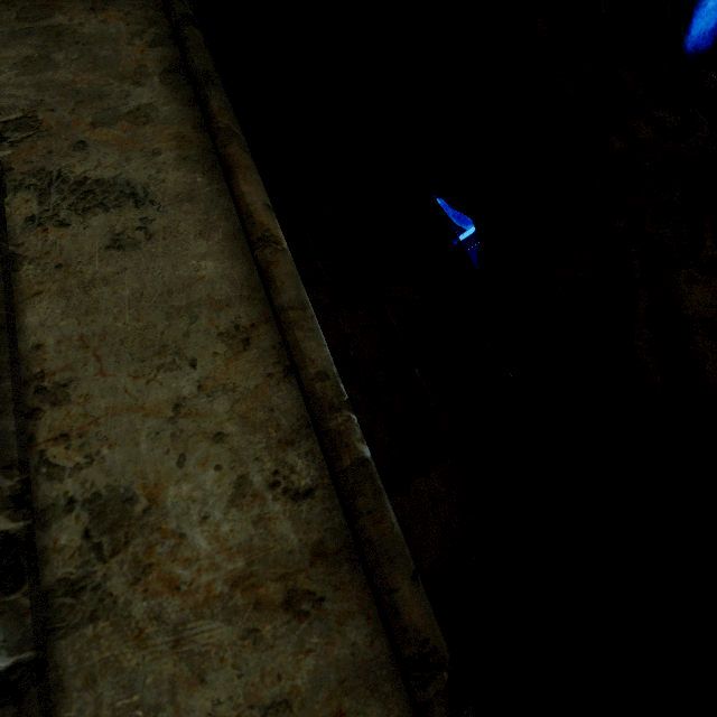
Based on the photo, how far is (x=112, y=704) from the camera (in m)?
0.65

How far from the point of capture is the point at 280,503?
2.59ft

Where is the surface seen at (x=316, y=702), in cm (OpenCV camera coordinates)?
(-8, 65, 67)

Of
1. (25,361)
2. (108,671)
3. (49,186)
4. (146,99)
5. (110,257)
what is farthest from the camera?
(146,99)

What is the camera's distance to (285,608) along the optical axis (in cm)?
72

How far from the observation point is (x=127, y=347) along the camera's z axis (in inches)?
35.2

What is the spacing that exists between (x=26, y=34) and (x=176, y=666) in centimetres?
202

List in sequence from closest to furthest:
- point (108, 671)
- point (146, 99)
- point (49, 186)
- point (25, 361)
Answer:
point (108, 671) → point (25, 361) → point (49, 186) → point (146, 99)

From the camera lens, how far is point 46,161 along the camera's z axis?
3.55 feet

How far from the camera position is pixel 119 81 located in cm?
122

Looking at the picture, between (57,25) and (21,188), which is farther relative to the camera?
(57,25)

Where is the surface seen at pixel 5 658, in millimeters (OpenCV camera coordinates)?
(-632, 536, 641)

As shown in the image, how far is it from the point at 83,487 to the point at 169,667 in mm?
399

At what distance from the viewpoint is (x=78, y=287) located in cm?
94

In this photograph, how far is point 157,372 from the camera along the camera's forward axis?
876 millimetres

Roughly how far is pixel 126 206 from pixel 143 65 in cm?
63

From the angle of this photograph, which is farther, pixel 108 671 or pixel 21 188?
pixel 21 188

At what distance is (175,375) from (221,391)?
0.12m

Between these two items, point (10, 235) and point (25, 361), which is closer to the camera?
point (25, 361)

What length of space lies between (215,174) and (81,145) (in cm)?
43

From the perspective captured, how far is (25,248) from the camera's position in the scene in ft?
3.20

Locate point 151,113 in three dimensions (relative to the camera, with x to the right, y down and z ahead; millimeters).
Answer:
(-681, -806, 1181)

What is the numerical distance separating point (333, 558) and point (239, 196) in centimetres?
99
